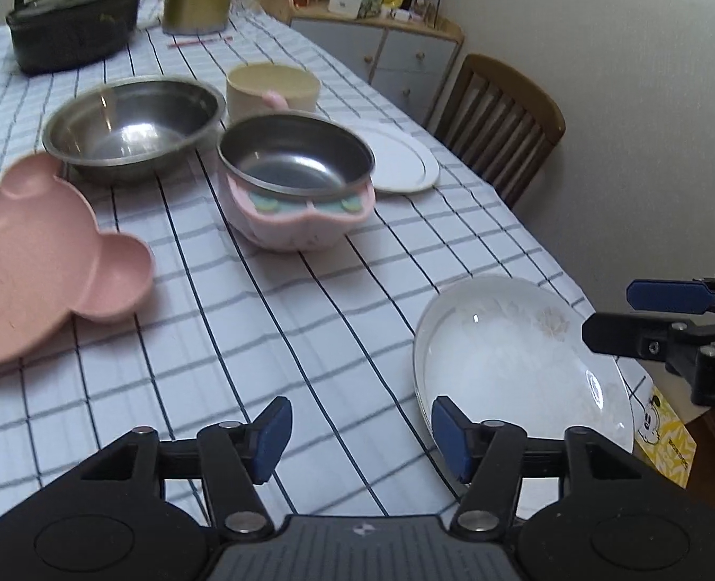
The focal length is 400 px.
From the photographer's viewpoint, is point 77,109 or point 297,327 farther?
point 77,109

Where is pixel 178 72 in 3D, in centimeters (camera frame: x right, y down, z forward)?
(-27.0, -33.3, 49.1)

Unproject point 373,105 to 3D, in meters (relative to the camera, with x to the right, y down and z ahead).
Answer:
(0.022, -0.274, 0.542)

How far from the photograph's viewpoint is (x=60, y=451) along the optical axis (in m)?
0.17

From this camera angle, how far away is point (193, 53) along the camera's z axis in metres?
0.55

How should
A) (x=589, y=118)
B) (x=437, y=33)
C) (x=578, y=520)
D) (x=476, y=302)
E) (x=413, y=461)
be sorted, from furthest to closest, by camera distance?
(x=437, y=33), (x=589, y=118), (x=476, y=302), (x=413, y=461), (x=578, y=520)

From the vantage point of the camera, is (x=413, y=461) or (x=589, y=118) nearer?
(x=413, y=461)

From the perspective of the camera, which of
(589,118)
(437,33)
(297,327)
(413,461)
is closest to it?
(413,461)

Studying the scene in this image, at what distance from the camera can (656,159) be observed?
0.70m

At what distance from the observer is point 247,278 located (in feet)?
0.94

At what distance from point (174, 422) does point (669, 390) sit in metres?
1.16

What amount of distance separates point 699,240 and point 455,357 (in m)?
0.85

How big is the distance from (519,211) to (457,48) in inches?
22.26

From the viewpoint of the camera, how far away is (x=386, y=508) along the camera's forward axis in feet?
0.67

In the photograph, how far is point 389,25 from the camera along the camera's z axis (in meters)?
0.91

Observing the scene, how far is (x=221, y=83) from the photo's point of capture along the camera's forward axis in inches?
19.22

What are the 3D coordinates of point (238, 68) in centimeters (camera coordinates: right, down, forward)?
(-14.1, -26.7, 40.5)

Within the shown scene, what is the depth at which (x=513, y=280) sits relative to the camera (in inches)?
12.37

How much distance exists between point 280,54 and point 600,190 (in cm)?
81.9

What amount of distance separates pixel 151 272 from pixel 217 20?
0.67 metres

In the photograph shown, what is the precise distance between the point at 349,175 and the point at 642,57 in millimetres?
875

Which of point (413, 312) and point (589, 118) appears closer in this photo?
point (413, 312)

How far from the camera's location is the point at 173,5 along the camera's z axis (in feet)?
1.83
